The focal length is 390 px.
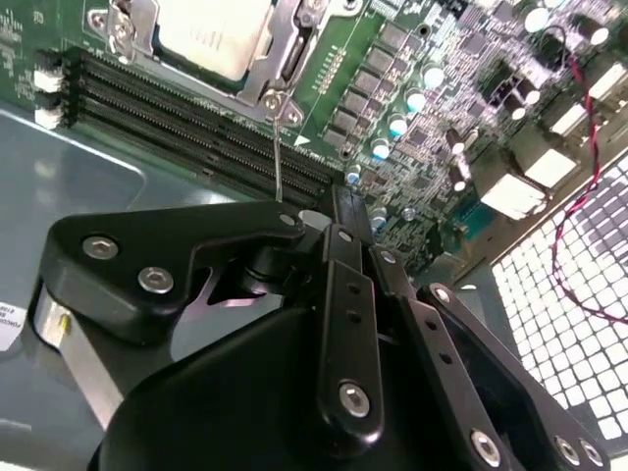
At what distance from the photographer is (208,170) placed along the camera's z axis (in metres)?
0.215

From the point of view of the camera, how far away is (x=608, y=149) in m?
0.154

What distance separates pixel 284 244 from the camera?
0.362 ft

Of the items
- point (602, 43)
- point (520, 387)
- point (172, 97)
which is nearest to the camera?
point (520, 387)

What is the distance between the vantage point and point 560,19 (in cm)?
15.2

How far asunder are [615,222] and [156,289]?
0.517ft

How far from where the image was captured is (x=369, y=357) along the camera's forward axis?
2.94 inches

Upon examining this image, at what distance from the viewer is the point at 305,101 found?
18.5 centimetres

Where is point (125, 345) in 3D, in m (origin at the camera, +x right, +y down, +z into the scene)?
(-0.034, 0.021, 0.070)

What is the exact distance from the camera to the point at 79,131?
205 millimetres

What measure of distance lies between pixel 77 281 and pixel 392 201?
0.578ft

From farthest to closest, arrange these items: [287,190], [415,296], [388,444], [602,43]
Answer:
1. [287,190]
2. [602,43]
3. [415,296]
4. [388,444]

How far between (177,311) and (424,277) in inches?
7.71

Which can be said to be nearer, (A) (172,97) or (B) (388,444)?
(B) (388,444)

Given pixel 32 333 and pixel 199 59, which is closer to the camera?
pixel 32 333

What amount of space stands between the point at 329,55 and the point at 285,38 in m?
0.021

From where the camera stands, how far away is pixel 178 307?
7.2 cm

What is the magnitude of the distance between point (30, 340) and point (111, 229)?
0.029m

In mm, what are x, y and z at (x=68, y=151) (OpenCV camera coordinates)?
(-127, -42, 199)

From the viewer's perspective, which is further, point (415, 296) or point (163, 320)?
point (415, 296)

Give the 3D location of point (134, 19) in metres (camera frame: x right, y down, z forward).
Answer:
(-0.074, -0.089, 0.161)

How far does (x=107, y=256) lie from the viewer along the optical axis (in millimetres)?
73

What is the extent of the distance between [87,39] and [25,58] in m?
0.037
